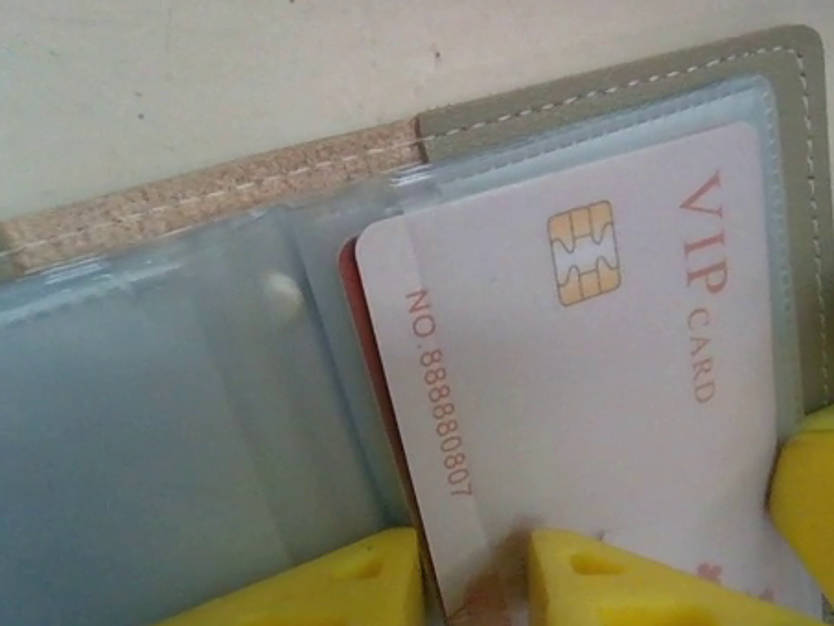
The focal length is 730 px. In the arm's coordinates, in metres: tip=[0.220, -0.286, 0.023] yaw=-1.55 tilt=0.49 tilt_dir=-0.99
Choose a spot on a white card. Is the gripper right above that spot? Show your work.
White card: at (613, 334)
Where the gripper would land: (474, 559)
Gap right in the image ~ 0.022 m
Gap up in the image ~ 0.028 m
Image right, in the arm's axes = (cos(yaw), sin(yaw)) = (cos(-1.55), sin(-1.55)) = (0.021, -1.000)
Image up, in the arm's axes = (-sin(yaw), cos(yaw)) = (1.000, 0.021)
Move = gap right * image right + gap up * image up = 0.022 * (0.021, -1.000) + 0.028 * (1.000, 0.021) = (0.028, -0.021) m
Goal = tip + move = (0.220, -0.286) + (0.028, -0.021) = (0.248, -0.307) m
Length of the move = sqrt(0.028**2 + (-0.021)**2) = 0.035 m
Lined up (within 0.02 m)? 0.035 >= 0.02, so no
